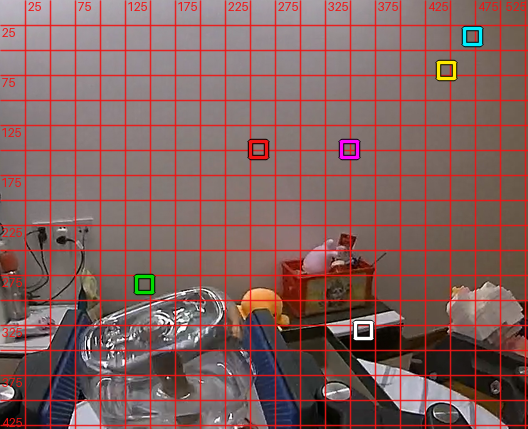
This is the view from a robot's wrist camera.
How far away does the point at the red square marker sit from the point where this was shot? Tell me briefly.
The point at the red square marker sits about 4.8 feet away.
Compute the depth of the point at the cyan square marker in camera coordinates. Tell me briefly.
5.6 feet, roughly.
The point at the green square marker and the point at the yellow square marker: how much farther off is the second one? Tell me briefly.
Around 0.9 feet deeper.
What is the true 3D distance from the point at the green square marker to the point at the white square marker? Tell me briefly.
Looks like 2.7 feet.
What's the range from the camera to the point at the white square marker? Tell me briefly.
Roughly 4.1 feet.
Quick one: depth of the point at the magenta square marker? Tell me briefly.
Roughly 5.1 feet from the viewpoint.
